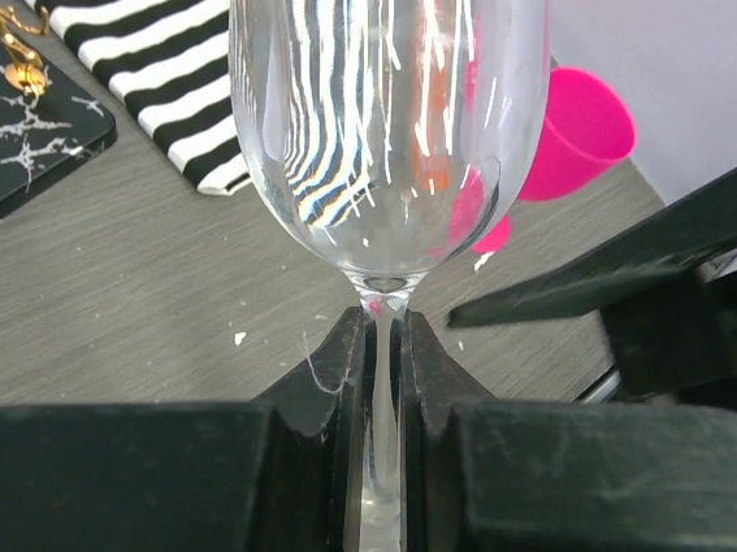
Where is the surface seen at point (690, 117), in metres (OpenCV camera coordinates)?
(0.390, -0.192, 0.593)

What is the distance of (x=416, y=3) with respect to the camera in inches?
3.55

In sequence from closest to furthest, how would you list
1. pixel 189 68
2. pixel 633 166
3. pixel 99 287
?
pixel 99 287
pixel 189 68
pixel 633 166

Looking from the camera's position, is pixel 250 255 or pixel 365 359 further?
pixel 250 255

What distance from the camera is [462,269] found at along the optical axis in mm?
468

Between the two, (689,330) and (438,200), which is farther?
(689,330)

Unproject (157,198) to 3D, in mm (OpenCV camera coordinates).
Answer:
(-165, -61, 404)

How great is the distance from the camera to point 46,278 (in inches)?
14.08

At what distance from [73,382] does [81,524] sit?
36.0cm

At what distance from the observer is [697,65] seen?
56.3cm

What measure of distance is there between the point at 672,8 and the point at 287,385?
67.6 centimetres

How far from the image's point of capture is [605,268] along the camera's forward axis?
0.531 ft

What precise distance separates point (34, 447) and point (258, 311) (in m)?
0.367

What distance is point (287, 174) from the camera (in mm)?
107

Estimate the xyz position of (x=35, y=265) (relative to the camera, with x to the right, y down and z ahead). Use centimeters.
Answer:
(-23.1, -0.7, 35.9)

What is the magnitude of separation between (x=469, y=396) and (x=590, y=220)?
20.48 inches

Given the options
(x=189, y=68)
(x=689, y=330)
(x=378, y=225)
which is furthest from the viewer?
(x=189, y=68)

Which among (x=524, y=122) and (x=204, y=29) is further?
(x=204, y=29)

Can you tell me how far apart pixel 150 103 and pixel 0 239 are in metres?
0.151

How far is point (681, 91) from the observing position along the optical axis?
23.14 inches

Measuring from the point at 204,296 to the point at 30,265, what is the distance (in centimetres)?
11.7

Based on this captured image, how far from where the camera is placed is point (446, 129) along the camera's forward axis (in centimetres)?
10.2

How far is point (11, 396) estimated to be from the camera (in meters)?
0.327
